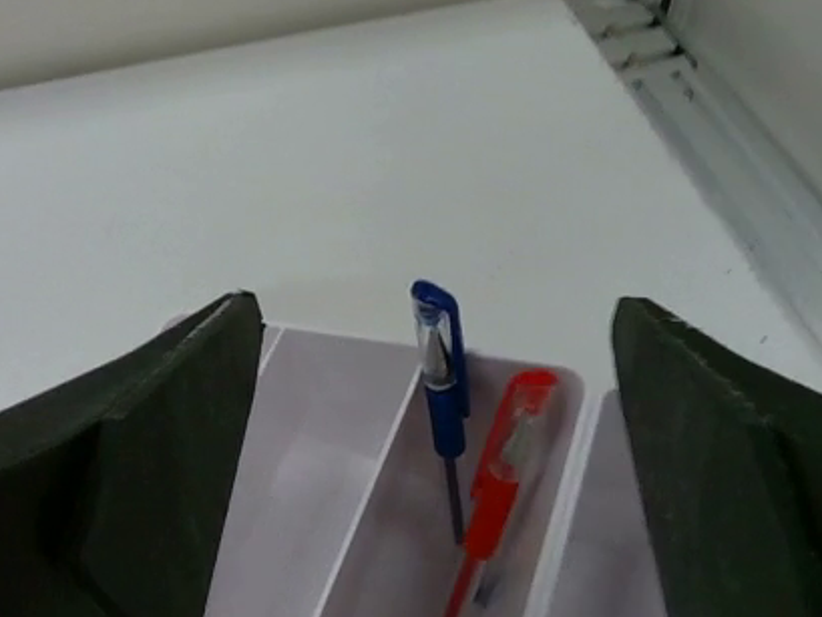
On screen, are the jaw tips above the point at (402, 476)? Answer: Yep
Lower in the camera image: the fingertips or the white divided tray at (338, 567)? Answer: The white divided tray at (338, 567)
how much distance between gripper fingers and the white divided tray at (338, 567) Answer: About 9.0 cm
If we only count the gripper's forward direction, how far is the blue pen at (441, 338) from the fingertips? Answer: About 3.7 cm
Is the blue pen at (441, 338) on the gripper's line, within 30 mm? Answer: Nope
